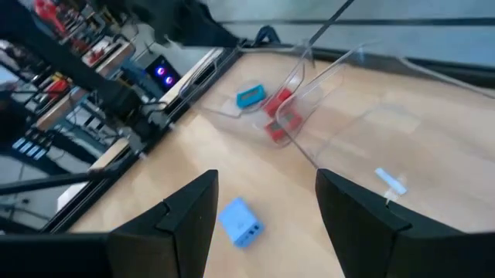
**Question:** Suppose the red plug block near (284, 93) is slid to the left in the camera's view while the gripper stays still. Relative to the gripper, is the red plug block near (284, 93) moving toward it or away from it?
A. away from it
B. toward it
**Answer:** B

**Question:** If the red plug block near (284, 93) slid a bit rightward in the camera's view, would the room between it and the gripper become smaller or larger?
A. smaller
B. larger
**Answer:** B

